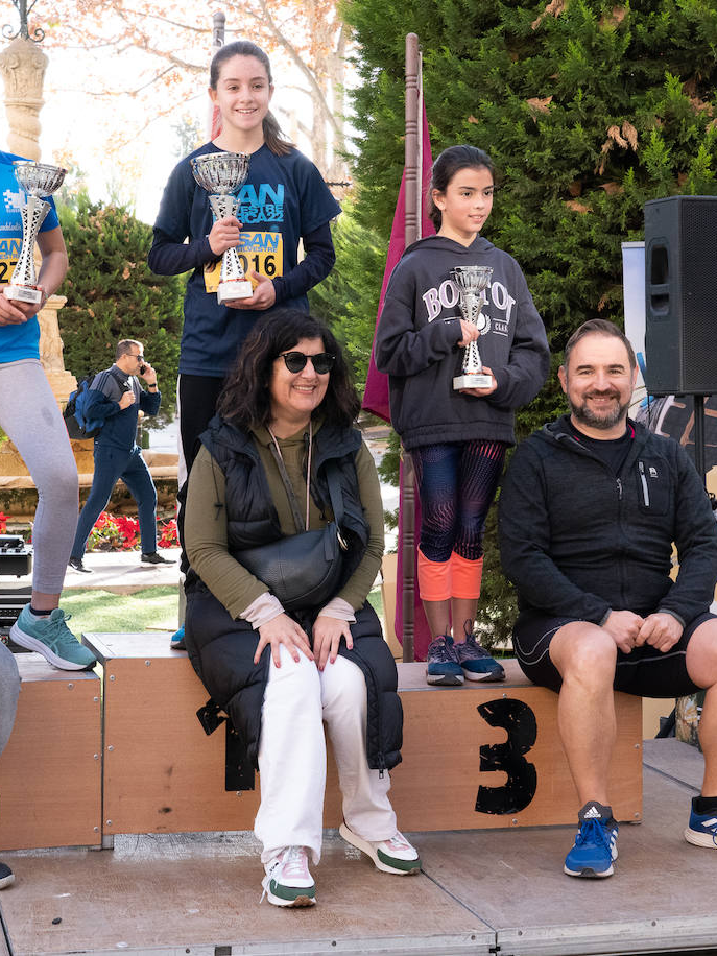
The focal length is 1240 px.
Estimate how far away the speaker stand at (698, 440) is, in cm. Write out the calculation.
Opposite edges: (701, 394), (702, 485)
Actual span ≈ 28.5 cm
Span in pixels = sqrt((702 - 701)^2 + (485 - 394)^2) = 91 px
Distance = focal length * actual span / span in pixels = 1240 * 28.5 / 91 = 388.4 cm
